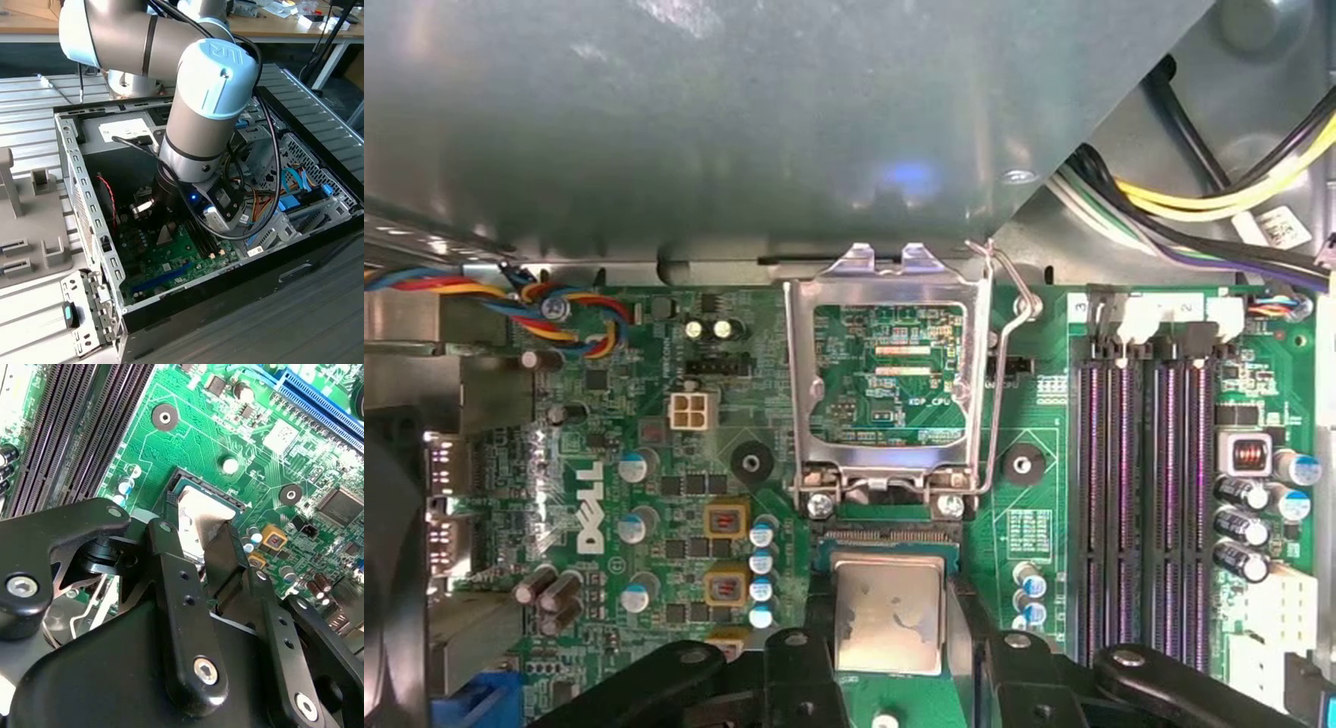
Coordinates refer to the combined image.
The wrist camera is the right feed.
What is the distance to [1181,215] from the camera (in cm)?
13.8

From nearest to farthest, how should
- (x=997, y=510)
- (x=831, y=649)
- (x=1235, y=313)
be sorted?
(x=831, y=649) < (x=1235, y=313) < (x=997, y=510)

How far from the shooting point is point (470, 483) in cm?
16.7

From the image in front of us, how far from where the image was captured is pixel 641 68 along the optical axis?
0.062m

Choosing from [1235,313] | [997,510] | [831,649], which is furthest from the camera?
[997,510]

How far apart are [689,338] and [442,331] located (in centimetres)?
5.8

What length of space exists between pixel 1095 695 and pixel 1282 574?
8.8 cm

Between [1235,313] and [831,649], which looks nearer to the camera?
[831,649]

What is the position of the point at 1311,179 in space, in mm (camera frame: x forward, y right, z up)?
(172, 134, 56)

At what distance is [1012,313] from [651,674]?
122mm

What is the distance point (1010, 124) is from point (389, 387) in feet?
0.484

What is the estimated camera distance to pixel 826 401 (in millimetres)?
167

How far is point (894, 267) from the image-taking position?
138 mm

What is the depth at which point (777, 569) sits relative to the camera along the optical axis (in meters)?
0.166

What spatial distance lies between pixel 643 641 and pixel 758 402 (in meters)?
0.076

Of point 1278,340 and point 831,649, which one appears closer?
point 831,649

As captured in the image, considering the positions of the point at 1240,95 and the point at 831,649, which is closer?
the point at 831,649

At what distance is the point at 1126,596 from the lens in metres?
0.160

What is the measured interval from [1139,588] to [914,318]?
9.6cm

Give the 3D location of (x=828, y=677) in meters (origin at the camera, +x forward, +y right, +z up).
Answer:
(0.096, -0.004, -0.049)

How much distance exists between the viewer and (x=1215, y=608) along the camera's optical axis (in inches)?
6.47

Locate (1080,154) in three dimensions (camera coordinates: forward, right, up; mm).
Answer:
(144, 56, 53)

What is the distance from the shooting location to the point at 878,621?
158mm
